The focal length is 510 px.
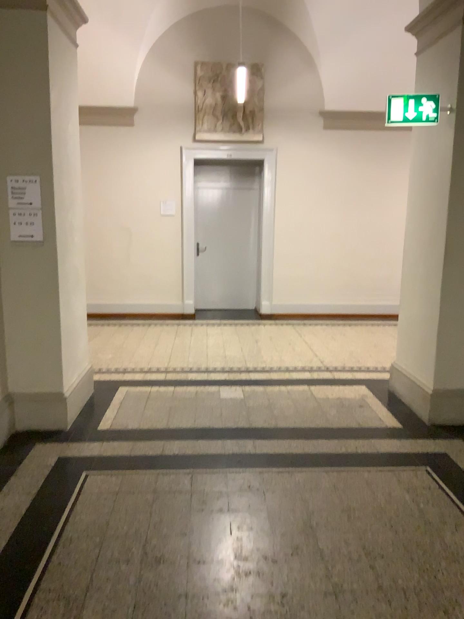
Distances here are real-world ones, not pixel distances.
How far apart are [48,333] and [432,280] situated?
2876 mm

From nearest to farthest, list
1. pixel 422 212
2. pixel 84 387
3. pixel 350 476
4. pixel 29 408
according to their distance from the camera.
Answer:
pixel 350 476, pixel 29 408, pixel 422 212, pixel 84 387

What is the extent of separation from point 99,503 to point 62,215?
189 cm

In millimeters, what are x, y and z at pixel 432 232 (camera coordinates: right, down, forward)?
(1547, -541, 3951)

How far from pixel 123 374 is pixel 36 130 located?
2297mm

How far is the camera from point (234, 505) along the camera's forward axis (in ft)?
8.78

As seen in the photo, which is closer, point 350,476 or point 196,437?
point 350,476

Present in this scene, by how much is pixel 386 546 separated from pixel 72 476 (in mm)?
1736

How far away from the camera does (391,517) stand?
2594 mm

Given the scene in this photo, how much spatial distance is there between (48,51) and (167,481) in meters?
2.77

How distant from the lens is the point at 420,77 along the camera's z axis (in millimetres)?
3834

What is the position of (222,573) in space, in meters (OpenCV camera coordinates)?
(-0.04, 1.15, 2.18)

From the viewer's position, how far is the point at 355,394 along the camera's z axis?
4.32m

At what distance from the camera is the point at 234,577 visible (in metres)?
2.15

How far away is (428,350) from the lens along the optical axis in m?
3.88

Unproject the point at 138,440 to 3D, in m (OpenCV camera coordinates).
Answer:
(-0.62, 0.91, 3.42)

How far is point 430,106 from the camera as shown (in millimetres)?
3609

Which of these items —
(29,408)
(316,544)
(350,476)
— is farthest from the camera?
(29,408)

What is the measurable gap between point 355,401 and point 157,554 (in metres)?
2.30

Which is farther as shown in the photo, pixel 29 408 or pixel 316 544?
pixel 29 408

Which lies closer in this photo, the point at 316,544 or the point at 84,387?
the point at 316,544

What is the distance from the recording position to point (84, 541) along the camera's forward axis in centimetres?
237

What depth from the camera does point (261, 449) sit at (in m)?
3.29
